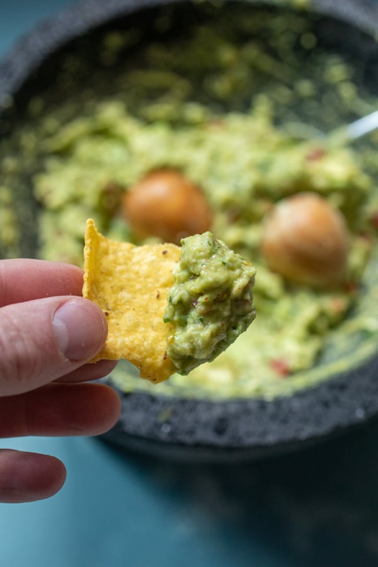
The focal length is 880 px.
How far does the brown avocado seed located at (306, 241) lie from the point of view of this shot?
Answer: 13.4 inches
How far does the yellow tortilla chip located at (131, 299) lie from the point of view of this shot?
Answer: 8.6 inches
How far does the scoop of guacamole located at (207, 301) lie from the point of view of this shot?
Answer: 8.1 inches
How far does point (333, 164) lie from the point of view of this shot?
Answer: 14.7 inches
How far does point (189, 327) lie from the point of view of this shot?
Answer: 8.1 inches
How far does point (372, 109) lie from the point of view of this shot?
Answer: 15.2 inches
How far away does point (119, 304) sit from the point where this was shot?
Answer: 8.6 inches
